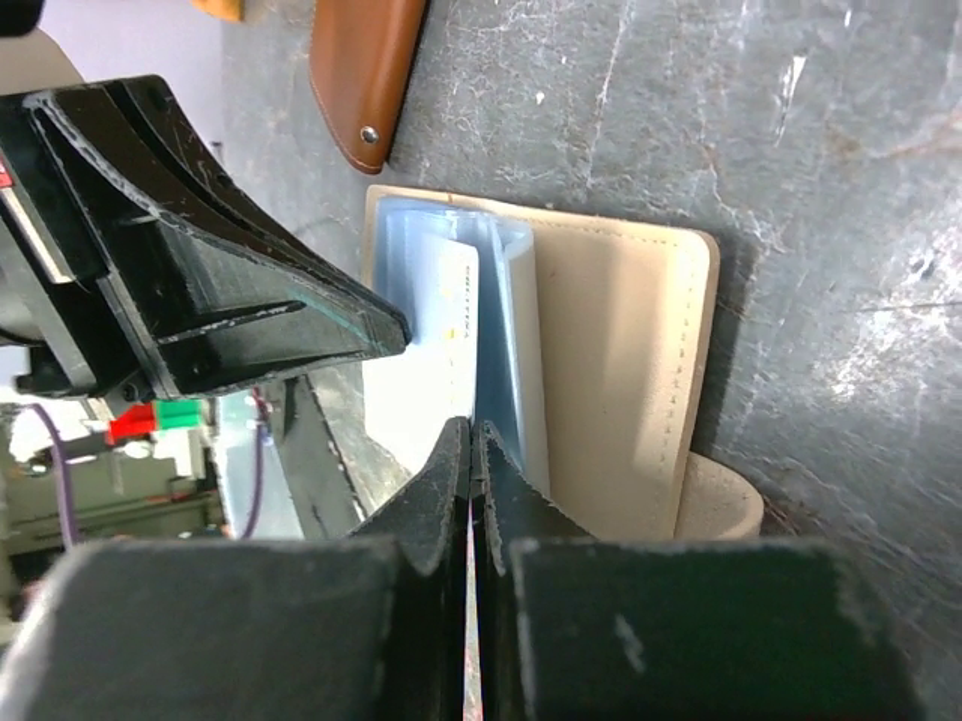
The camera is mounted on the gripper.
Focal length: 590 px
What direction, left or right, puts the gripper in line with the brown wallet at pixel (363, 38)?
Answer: The brown wallet at pixel (363, 38)? left.
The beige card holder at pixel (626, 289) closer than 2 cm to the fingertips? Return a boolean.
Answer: false
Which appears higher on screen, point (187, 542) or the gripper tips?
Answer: In the camera image, the gripper tips appear higher than point (187, 542).
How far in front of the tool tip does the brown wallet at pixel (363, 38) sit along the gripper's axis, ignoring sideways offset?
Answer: Roughly 12.8 cm ahead of the tips.
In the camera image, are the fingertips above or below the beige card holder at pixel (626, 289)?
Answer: The fingertips appear below the beige card holder at pixel (626, 289) in the camera image.
